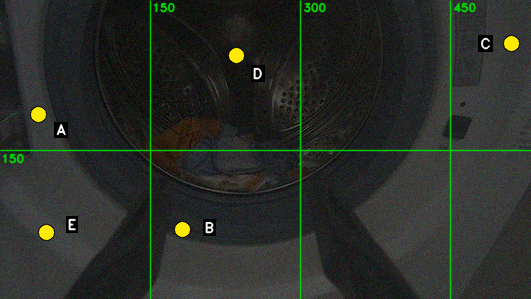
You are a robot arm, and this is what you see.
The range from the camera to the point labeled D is 57 centimetres.
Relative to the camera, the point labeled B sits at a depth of 35 centimetres.
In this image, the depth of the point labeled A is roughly 27 centimetres.
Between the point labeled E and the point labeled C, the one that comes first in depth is the point labeled C.
